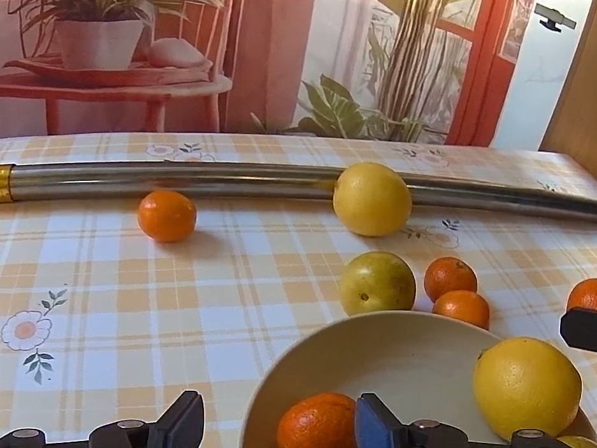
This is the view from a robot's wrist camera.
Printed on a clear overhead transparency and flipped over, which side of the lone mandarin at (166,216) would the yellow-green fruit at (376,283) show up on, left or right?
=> left
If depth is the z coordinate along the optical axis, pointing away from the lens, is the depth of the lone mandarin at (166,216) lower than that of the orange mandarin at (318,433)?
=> no
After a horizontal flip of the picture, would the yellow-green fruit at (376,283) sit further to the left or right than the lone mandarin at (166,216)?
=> left
